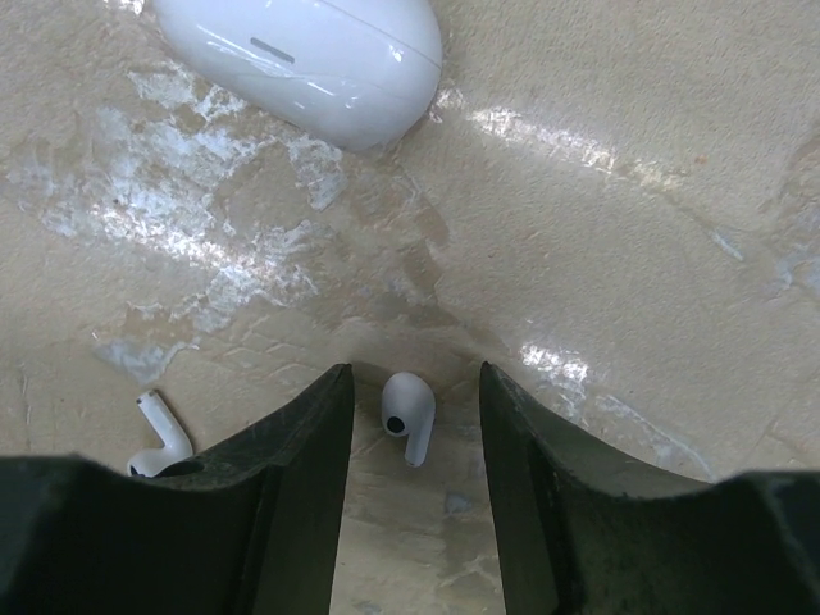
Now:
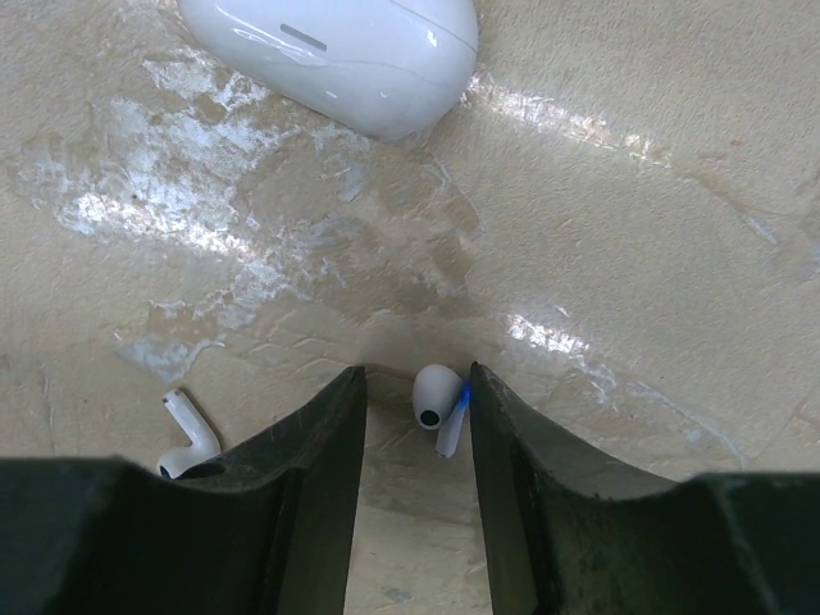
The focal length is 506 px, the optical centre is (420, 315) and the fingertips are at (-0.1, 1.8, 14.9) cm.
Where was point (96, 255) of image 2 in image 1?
[78, 257]
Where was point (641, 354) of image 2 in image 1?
[610, 367]
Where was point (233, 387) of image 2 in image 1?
[207, 390]
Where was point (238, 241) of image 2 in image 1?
[215, 246]
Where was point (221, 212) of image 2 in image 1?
[198, 217]
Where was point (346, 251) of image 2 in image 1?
[319, 258]
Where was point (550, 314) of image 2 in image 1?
[518, 325]
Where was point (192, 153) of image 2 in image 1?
[172, 160]
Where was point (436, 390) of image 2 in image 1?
[405, 399]
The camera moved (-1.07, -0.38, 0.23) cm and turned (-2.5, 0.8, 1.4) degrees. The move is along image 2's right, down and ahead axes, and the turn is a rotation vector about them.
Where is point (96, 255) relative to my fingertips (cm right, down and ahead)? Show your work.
Match in image 1: (78, 257)
Lens distortion: small
Corrected for the turn = (78, 257) rotated by (2.5, -0.8, -1.4) degrees = (64, 242)
Parallax in x = 64 - 96 = -32 px
Pixels from centre = 64 - 420 = -356 px
Depth = (focal length · move right - pixels from centre · move ahead) / parallax = (506 · (-1.07) - (-356) · 0.23) / (-32) = (-541.42 - (-81.88)) / (-32) = -459.54 / (-32) = 14.4 cm
Right of the camera = (x - centre x) · depth / focal length = (96 - 420) · 14.4 / 506 = -9.2 cm
Down from the camera = (y - centre y) · depth / focal length = (255 - 315) · 14.4 / 506 = -1.7 cm
Offset = (right, down, depth) - fingertips = (-9.2, -1.7, 14.4) - (-0.1, 1.8, 14.9) = (-9.1, -3.5, -0.5) cm
Between the fingers? no
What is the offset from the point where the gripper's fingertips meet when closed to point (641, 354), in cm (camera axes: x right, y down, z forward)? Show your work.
Match in image 1: (610, 367)
Lens distortion: small
Corrected for the turn = (610, 367) rotated by (2.5, -0.8, -1.4) degrees = (602, 340)
Parallax in x = 602 - 641 = -39 px
Pixels from centre = 602 - 420 = 182 px
Depth = (focal length · move right - pixels from centre · move ahead) / parallax = (506 · (-1.07) - 182 · 0.23) / (-39) = (-541.42 - 41.86) / (-39) = -583.28 / (-39) = 15.0 cm
Right of the camera = (x - centre x) · depth / focal length = (641 - 420) · 15.0 / 506 = 6.6 cm
Down from the camera = (y - centre y) · depth / focal length = (354 - 315) · 15.0 / 506 = 1.2 cm
Offset = (right, down, depth) - fingertips = (6.6, 1.2, 15.0) - (-0.1, 1.8, 14.9) = (6.7, -0.6, 0.1) cm
Between the fingers? no
